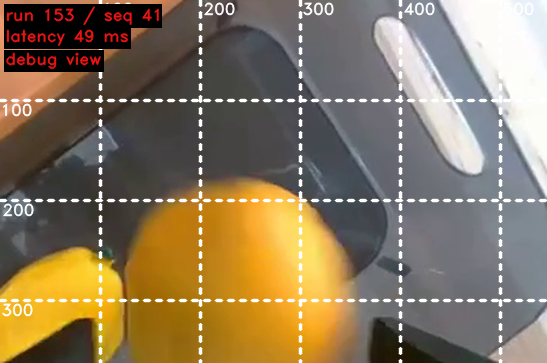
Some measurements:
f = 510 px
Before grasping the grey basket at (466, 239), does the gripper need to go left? Nope
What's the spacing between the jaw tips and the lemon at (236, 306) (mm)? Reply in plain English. Roughly 16 millimetres.
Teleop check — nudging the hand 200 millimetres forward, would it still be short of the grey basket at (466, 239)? Nope
